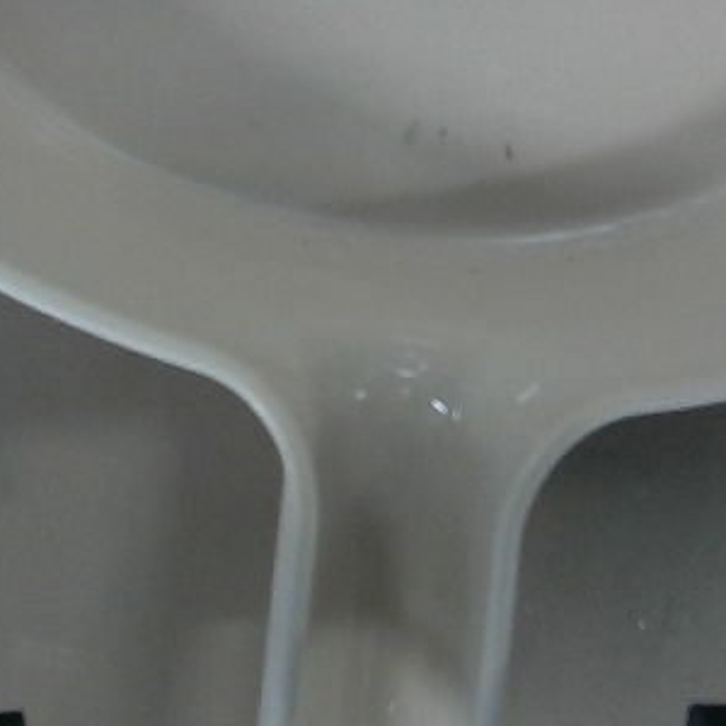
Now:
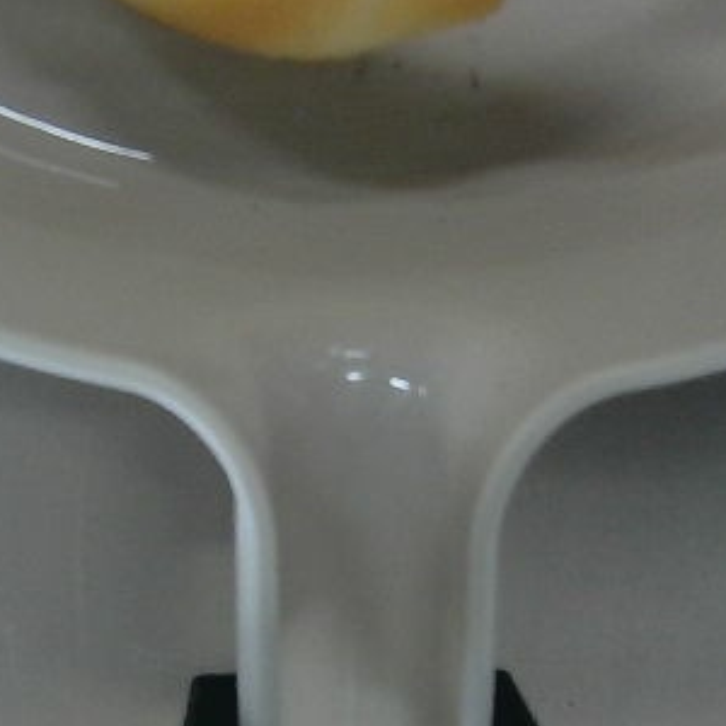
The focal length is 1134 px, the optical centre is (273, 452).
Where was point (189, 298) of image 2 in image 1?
[67, 231]
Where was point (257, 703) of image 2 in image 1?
moved
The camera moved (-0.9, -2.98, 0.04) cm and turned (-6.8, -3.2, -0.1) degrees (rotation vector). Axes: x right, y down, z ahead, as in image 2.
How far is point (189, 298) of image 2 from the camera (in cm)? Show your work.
Same point in image 1: (67, 231)
Lens distortion: small
Without the rotation = (67, 231) rotated by (6.8, 3.2, 0.1) degrees = (127, 90)
Disparity in y = 90 − 298 = -208 px
Pixels from centre = 90 − 452 = -362 px
Depth = (focal length × move down − pixels from centre × move ahead) ÷ disparity = (1134 × (-2.98) − (-362) × 0.04) ÷ (-208) = (-3379.32 − (-14.48)) ÷ (-208) = -3364.84 ÷ (-208) = 16.2 cm
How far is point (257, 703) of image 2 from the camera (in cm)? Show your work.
Same point in image 1: it moved, so can't triangulate
Depth by eye ≈ 14.3 cm
